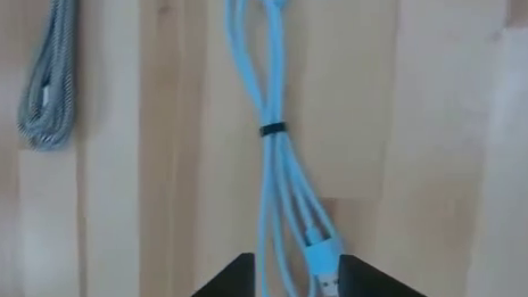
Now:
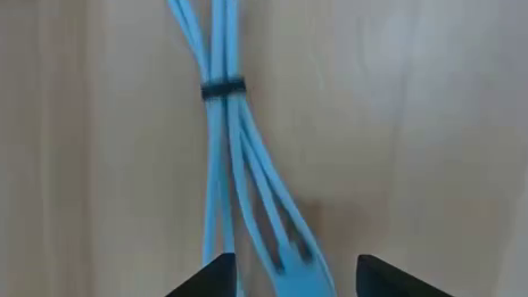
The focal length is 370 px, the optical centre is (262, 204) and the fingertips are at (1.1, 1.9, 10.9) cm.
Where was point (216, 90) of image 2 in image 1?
[268, 130]
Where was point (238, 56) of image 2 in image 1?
[282, 108]
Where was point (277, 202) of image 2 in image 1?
[307, 203]
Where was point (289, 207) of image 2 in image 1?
[315, 206]
